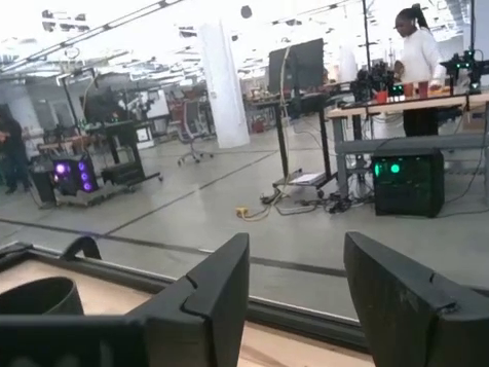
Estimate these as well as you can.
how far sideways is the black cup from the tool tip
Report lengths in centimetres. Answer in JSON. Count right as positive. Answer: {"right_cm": -19.8}
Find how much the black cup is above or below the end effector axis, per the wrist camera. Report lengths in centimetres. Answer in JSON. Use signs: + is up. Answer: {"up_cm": -13.4}
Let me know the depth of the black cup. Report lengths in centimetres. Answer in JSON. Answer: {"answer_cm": 28.6}
